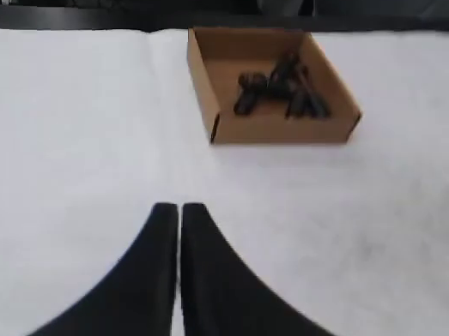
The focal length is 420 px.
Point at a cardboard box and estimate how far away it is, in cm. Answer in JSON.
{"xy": [286, 129], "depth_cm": 40.7}
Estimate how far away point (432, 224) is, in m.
0.382
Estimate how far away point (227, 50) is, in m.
0.520
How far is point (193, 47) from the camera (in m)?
0.490
